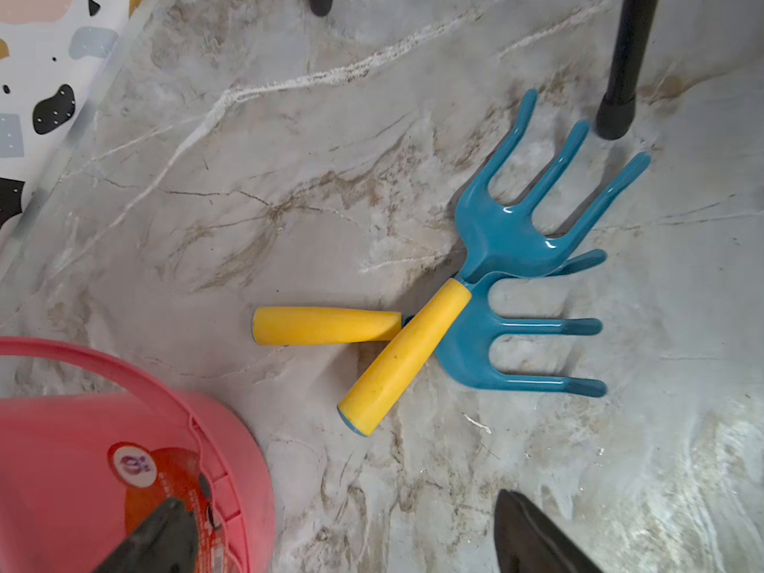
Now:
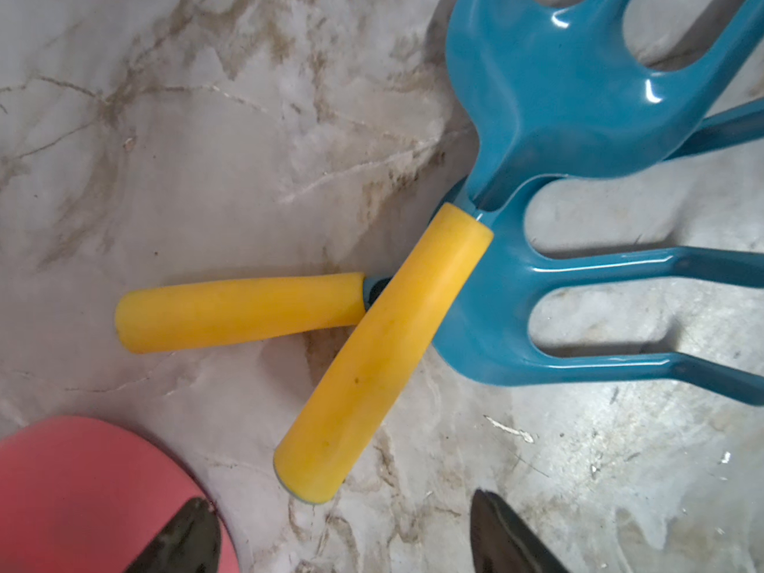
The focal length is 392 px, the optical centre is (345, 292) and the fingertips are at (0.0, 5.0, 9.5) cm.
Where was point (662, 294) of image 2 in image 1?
[559, 346]
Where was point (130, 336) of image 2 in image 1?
[259, 331]
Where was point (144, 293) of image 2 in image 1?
[272, 308]
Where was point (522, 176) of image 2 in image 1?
[487, 270]
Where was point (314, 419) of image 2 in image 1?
[368, 377]
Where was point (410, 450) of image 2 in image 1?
[414, 435]
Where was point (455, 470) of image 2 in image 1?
[442, 452]
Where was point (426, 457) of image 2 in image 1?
[424, 441]
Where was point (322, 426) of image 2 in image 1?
[372, 381]
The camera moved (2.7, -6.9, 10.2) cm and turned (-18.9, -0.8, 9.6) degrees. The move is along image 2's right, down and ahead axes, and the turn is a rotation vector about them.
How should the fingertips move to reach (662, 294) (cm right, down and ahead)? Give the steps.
In image 1: (559, 346)
Lens distortion: small
With the camera's turn undone = (559, 346) rotated by (18.9, 0.8, -9.6) degrees = (567, 177)
Shift in y = 177 - 294 = -117 px
Pixels from centre = 177 - 292 = -115 px
Depth = (focal length * move down - pixels from centre * move ahead) / shift = (392 * (-6.9) - (-115) * 10.2) / (-117) = (-2704.8 - (-1173)) / (-117) = -1531.8 / (-117) = 13.1 cm
Right of the camera = (x - centre x) * depth / focal length = (662 - 345) * 13.1 / 392 = 10.6 cm
Down from the camera = (y - centre y) * depth / focal length = (294 - 292) * 13.1 / 392 = 0.1 cm
Offset = (right, down, depth) - fingertips = (10.6, 0.1, 13.1) - (0.0, 5.0, 9.5) = (10.6, -4.9, 3.6) cm
Between the fingers? no
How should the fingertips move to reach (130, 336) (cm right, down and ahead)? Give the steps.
In image 1: (259, 331)
Lens distortion: small
With the camera's turn undone = (259, 331) rotated by (18.9, 0.8, -9.6) degrees = (260, 214)
Shift in x = 260 - 130 = 130 px
Pixels from centre = 260 - 345 = -85 px
Depth = (focal length * move right - pixels from centre * move ahead) / shift = (392 * 2.7 - (-85) * 10.2) / 130 = (1058.4 - (-867)) / 130 = 1925.4 / 130 = 14.8 cm
Right of the camera ~ -8.1 cm
Down from the camera ~ 1.5 cm
Offset = (right, down, depth) - fingertips = (-8.1, 1.5, 14.8) - (0.0, 5.0, 9.5) = (-8.1, -3.5, 5.3) cm
Between the fingers? no
